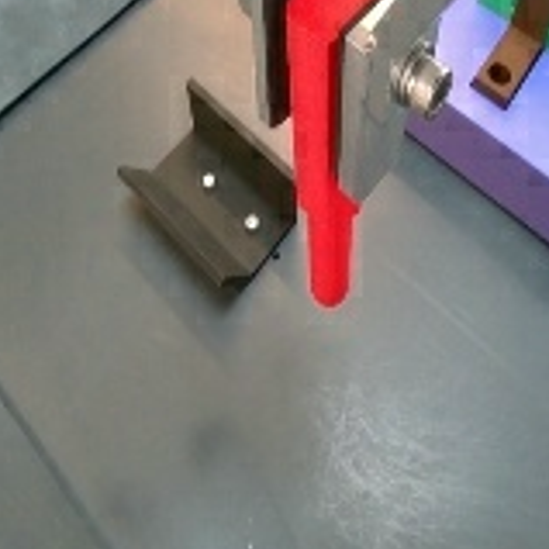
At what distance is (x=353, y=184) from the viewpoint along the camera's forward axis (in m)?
0.14

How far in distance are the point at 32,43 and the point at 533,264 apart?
18.79 inches

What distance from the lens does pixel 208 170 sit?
46.8cm

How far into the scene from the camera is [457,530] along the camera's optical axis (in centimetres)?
35.7

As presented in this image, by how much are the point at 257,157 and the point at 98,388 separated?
0.18 m

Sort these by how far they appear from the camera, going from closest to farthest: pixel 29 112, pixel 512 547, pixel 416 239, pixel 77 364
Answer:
pixel 512 547 → pixel 77 364 → pixel 416 239 → pixel 29 112

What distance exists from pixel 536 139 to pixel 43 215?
16.07 inches

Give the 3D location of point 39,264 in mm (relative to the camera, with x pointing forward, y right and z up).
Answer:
(447, -192, 7)

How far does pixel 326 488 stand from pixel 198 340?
0.13 metres

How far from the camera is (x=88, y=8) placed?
1.762 feet

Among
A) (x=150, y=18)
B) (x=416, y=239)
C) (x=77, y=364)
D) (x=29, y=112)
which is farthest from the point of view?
(x=150, y=18)

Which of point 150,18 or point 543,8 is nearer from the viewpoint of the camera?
point 543,8

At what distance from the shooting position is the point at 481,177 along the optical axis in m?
0.45

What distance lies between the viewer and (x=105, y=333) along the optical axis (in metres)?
0.42

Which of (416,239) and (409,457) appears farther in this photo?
(416,239)

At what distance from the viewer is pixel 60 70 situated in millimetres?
530

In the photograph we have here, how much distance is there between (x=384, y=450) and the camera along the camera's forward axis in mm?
379

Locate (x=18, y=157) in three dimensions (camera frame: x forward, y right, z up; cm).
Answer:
(49.1, -23.0, 8.0)

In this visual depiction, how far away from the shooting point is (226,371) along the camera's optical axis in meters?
0.41

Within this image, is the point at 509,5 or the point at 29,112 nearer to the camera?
the point at 509,5

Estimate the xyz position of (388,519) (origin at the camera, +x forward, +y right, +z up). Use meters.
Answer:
(0.362, 0.076, -0.123)

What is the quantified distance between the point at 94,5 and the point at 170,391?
32.0 cm

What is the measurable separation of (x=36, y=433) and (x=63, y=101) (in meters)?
0.24
